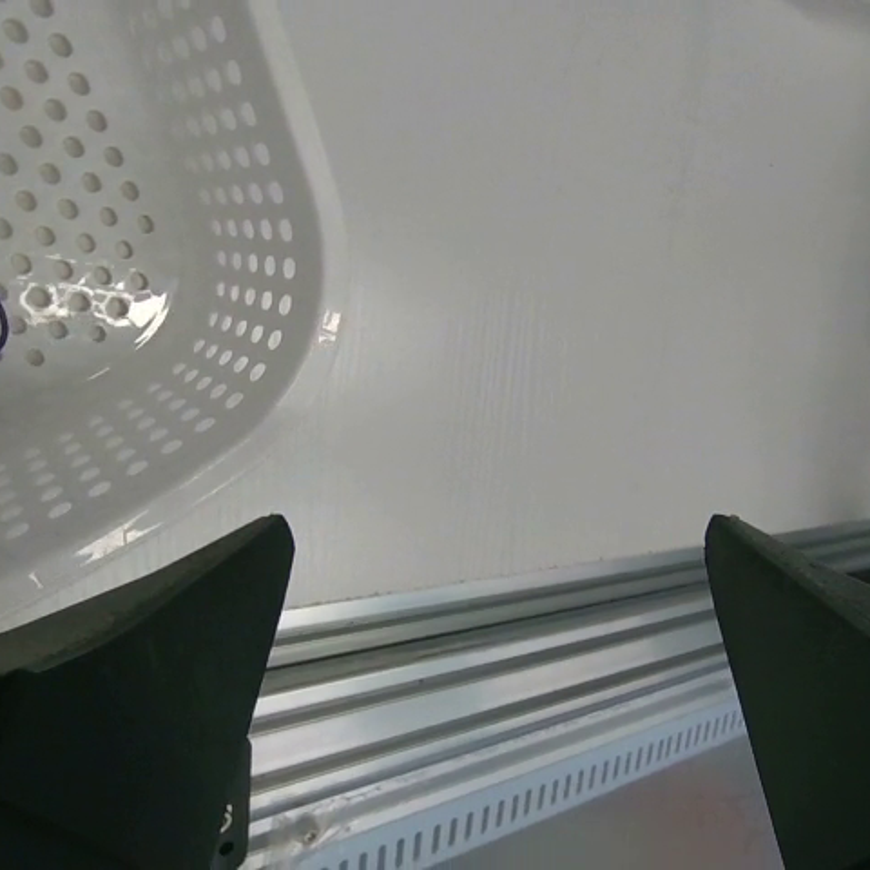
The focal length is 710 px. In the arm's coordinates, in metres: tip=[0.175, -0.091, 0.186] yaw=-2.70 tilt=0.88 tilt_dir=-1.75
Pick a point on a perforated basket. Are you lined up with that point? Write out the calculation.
Perforated basket: pixel (122, 162)
Where the gripper would land if lowered straight down: (246, 414)
Offset right in the picture ≈ -0.039 m
Offset up in the picture ≈ 0.095 m
Picture right, in the arm's axes = (cos(yaw), sin(yaw)) = (cos(-2.70), sin(-2.70)) = (-0.904, -0.427)
Picture up, in the arm's axes = (-sin(yaw), cos(yaw)) = (0.427, -0.904)
Move = offset right × picture right + offset up × picture up = -0.039 × (-0.904, -0.427) + 0.095 × (0.427, -0.904) = (0.076, -0.069) m
Goal = tip + move = (0.175, -0.091) + (0.076, -0.069) = (0.251, -0.160) m
Distance to move = √(0.076² + (-0.069)²) = 0.103 m
Lined up (within 0.02 m)? 0.103 ≥ 0.02, so no
